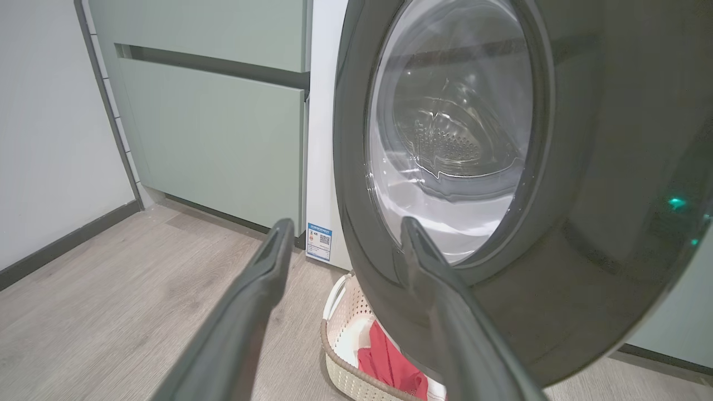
I'm trying to tell which is farther from the camera, the surface at [167, 113] or the surface at [227, 68]. Reply in plain English.
The surface at [167, 113] lies farther out.
Distance between the surface at [55, 78] and the surface at [53, 253] please
Round it. Reply in plain English.
About 18 inches, straight-line.
Roughly how much farther back than the surface at [185, 153] is the surface at [156, 181]? Round it. Reply in plain English.
About 5 inches.
